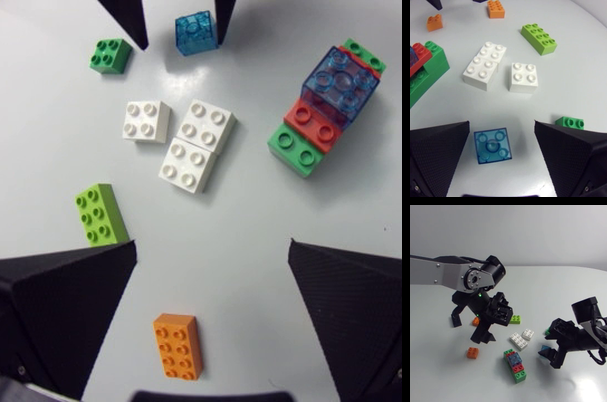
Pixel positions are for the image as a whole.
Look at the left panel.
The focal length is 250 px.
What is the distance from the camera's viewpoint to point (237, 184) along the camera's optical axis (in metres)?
0.186

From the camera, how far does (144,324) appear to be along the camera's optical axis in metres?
0.219

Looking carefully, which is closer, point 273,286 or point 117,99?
point 273,286

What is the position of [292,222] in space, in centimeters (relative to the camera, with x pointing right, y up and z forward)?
(6.5, -1.6, 17.4)

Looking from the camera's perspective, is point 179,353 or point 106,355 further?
point 106,355

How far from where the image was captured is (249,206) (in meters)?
0.184

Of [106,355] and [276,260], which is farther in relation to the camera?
[106,355]

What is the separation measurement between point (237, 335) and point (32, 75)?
395mm

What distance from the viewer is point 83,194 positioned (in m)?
0.209

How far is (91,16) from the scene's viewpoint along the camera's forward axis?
229 millimetres

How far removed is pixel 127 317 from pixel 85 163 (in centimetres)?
15.7

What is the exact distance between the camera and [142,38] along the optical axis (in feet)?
0.560

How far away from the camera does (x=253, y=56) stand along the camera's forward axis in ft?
0.576

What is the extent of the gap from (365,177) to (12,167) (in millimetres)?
400

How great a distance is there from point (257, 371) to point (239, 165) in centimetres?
18.2

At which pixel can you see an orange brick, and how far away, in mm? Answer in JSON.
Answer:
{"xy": [175, 343], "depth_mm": 189}

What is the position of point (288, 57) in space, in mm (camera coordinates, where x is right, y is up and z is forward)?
(68, 111, 167)

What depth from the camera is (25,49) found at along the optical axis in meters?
0.276
